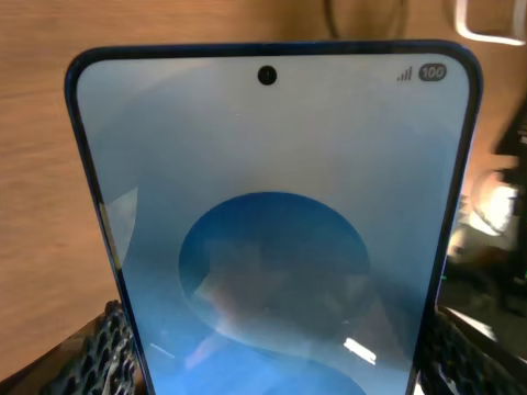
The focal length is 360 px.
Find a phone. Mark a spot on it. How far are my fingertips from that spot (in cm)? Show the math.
Where the fingertips would meet: at (276, 324), depth ≈ 9.5 cm
Phone: at (273, 153), depth ≈ 7.1 cm
Forward = object depth - fingertip depth = 7.1 - 9.5 = -2.4 cm
Right of the fingertips ≈ 0.0 cm
Down from the fingertips ≈ -4.3 cm
Distance = sqrt(forward^2 + right^2 + down^2) = sqrt((-2.4)^2 + 0.0^2 + (-4.3)^2) = 4.9 cm
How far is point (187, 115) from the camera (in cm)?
6.8
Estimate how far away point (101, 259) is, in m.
0.269
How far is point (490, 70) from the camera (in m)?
0.593
